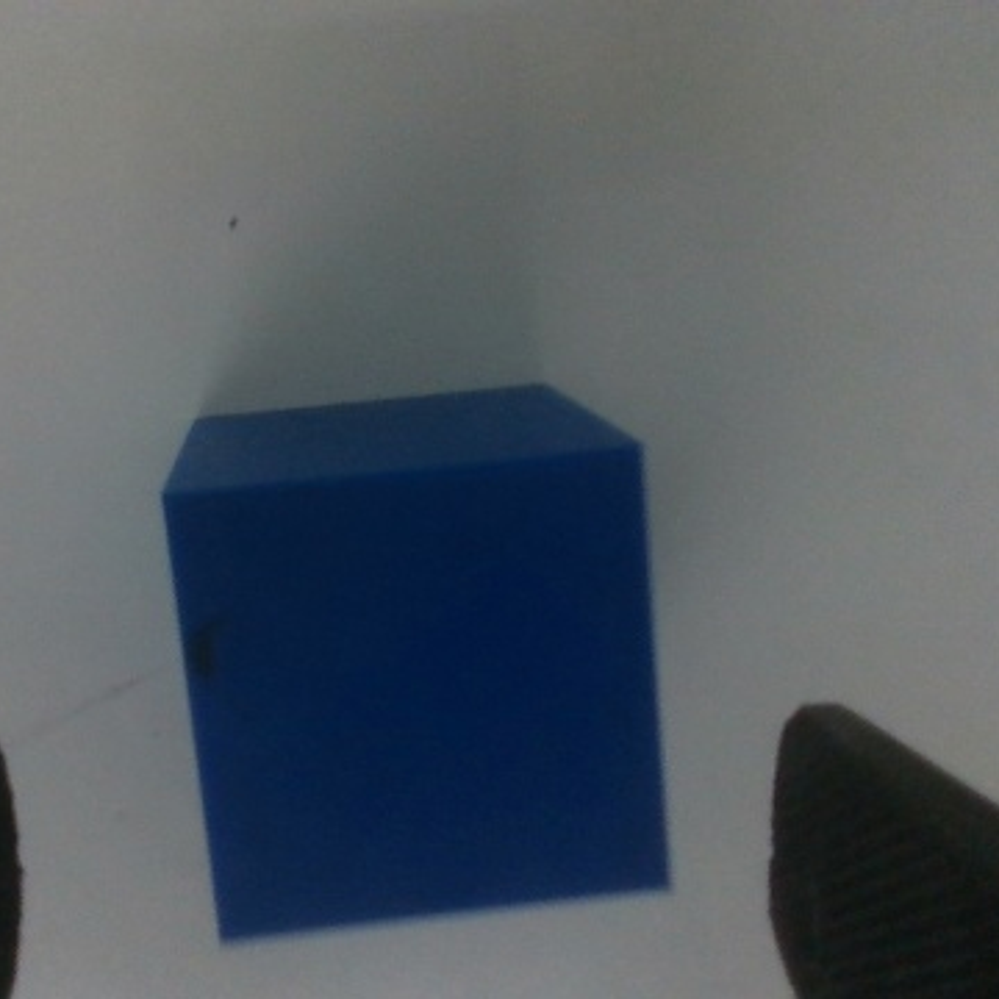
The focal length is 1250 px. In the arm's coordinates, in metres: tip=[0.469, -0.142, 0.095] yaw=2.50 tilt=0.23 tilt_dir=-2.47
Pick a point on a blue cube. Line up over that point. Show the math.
Blue cube: pixel (420, 653)
Going straight down, the gripper lands at: (405, 751)
Offset right in the image ≈ 0.002 m
Offset up in the image ≈ 0.011 m
Image right, in the arm's axes = (cos(yaw), sin(yaw)) = (cos(2.50), sin(2.50)) = (-0.801, 0.598)
Image up, in the arm's axes = (-sin(yaw), cos(yaw)) = (-0.598, -0.801)
Move = offset right × image right + offset up × image up = 0.002 × (-0.801, 0.598) + 0.011 × (-0.598, -0.801) = (-0.008, -0.008) m
New position = tip + move = (0.469, -0.142) + (-0.008, -0.008) = (0.461, -0.150) m
Length of the move = √((-0.008)² + (-0.008)²) = 0.011 m
Lined up to begin with (within 0.02 m)? 0.011 < 0.02, so yes
